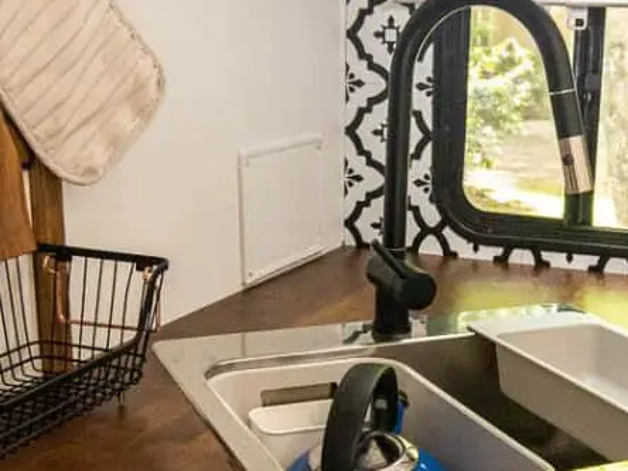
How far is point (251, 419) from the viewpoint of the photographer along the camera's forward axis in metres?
1.42

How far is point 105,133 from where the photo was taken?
1409 millimetres

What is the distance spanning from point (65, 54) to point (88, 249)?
248 mm

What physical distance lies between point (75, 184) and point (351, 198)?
2.87ft

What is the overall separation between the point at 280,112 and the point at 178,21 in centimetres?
34

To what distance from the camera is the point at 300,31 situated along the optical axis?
1982 mm

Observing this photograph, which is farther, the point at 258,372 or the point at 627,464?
the point at 258,372

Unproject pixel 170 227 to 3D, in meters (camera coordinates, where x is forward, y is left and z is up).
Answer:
(1.65, 0.22, 0.01)

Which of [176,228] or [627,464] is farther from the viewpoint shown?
[176,228]

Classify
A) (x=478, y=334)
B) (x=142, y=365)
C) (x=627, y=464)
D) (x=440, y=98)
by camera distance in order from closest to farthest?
(x=627, y=464) < (x=142, y=365) < (x=478, y=334) < (x=440, y=98)

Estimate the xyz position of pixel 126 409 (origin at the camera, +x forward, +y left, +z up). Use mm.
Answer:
(1305, 227, -213)

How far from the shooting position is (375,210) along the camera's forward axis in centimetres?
219

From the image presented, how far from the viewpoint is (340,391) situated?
111 centimetres

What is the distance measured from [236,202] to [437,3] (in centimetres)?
56

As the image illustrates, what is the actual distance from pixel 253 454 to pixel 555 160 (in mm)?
1111

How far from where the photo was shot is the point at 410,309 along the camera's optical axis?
162 centimetres

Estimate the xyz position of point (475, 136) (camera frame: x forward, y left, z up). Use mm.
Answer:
(2104, -323, 196)

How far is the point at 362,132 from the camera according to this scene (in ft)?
7.11

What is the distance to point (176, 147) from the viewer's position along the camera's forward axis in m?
1.65

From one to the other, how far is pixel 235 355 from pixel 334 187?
0.74 metres

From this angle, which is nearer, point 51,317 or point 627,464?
point 627,464

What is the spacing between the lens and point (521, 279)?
196 centimetres

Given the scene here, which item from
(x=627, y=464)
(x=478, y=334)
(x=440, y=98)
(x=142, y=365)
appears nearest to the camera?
(x=627, y=464)
